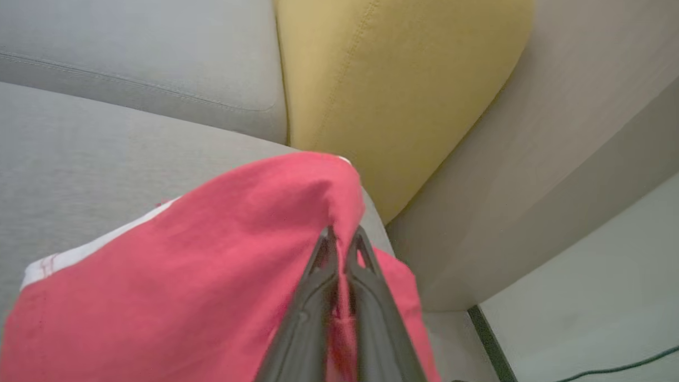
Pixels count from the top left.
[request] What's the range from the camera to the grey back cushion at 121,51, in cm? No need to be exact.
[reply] 42 centimetres.
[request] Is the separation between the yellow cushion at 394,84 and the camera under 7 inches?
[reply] No.
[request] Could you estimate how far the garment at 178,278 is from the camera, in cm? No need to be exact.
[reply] 10 centimetres.
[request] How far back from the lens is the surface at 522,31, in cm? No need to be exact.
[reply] 41 centimetres.
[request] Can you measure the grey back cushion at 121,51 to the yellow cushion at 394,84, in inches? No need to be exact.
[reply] 17 inches.
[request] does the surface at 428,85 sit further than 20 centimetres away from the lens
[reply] Yes.
